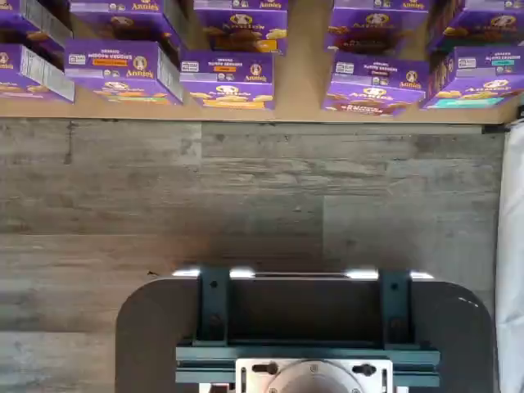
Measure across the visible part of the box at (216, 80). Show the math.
True size ≈ 13.6 cm
Edges: (181, 80), (273, 80)
Size in pixels = 273 − 181 = 92 px
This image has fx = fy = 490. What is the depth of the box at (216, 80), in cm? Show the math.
Depth = focal length × true size / size in pixels = 490 × 13.6 / 92 = 72.4 cm
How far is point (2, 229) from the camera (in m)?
1.011
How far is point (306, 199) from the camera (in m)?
0.992
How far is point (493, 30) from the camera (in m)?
0.794
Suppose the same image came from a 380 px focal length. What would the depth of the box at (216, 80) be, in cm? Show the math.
Depth = focal length × true size / size in pixels = 380 × 13.6 / 92 = 56.2 cm
